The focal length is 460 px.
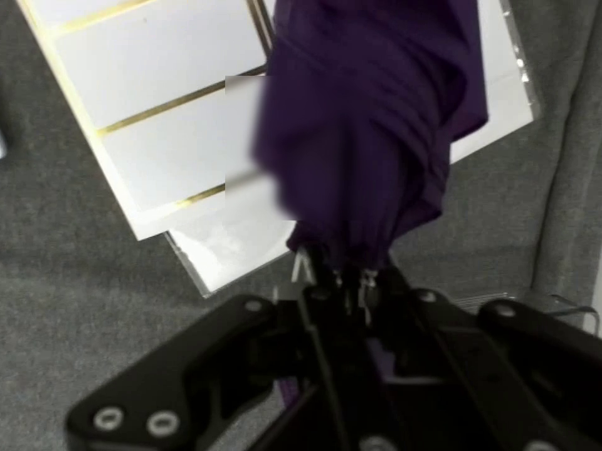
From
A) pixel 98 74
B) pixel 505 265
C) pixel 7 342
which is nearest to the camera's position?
pixel 98 74

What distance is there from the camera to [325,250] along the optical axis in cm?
15.2

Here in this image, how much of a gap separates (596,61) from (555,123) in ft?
0.126

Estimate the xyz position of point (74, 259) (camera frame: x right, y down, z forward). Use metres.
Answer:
(-0.128, 0.019, 0.251)

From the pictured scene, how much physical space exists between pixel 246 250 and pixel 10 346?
0.487 feet

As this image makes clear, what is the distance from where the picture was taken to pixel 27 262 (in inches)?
9.66

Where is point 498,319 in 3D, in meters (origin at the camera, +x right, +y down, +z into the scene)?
(0.050, 0.024, 0.121)

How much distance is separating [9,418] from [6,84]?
198mm

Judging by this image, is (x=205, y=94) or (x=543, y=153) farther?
(x=543, y=153)

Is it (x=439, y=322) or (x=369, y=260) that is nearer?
(x=439, y=322)

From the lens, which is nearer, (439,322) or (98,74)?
(439,322)

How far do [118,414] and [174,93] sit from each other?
192mm

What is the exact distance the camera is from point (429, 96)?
14.1cm

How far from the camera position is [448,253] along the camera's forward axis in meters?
0.305

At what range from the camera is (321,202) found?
14.4cm

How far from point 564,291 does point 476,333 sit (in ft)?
0.852

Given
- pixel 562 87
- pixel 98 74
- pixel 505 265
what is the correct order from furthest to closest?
pixel 505 265, pixel 562 87, pixel 98 74

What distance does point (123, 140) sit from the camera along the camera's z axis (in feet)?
0.783

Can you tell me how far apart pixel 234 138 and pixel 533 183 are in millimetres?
191

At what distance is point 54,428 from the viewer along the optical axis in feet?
0.909

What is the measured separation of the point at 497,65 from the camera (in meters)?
0.273

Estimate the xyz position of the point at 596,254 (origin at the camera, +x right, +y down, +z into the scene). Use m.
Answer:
(0.199, 0.020, 0.327)

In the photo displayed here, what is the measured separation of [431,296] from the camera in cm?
13.1
